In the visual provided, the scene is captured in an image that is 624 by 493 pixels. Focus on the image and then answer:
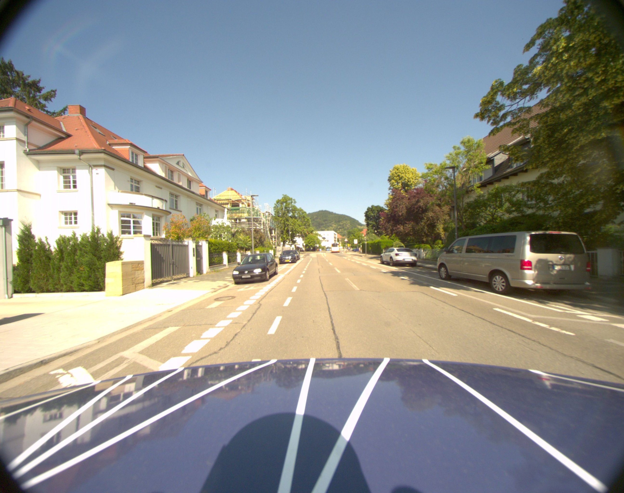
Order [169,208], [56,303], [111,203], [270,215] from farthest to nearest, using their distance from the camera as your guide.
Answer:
1. [270,215]
2. [169,208]
3. [111,203]
4. [56,303]

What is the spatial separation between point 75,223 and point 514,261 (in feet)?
79.5

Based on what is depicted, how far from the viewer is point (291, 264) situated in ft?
77.8

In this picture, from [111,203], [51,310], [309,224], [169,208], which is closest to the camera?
[51,310]

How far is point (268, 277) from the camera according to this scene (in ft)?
37.0

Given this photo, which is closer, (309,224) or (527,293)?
(527,293)

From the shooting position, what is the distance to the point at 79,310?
6854 mm

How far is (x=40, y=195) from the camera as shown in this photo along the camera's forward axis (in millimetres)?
14815

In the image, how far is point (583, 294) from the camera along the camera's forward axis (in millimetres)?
5812

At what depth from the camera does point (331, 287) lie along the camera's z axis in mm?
9347

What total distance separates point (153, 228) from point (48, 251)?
9.14m

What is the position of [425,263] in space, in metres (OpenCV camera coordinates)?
(9.93, 1.30, 19.30)

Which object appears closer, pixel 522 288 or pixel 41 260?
pixel 522 288

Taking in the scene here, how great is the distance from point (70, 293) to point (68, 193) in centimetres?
1077

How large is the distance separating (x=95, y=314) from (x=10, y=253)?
20.0 ft

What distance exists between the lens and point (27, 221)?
14.1 m

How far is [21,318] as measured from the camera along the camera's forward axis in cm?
616

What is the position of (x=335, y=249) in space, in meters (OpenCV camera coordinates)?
(6.94, 0.14, 67.16)

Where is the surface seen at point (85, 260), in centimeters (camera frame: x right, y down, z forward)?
(-894, 44, 860)

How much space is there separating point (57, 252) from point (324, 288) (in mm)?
10716

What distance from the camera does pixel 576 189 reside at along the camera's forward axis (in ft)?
24.3

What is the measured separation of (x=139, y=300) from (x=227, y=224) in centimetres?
2460

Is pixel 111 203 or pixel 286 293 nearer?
pixel 286 293
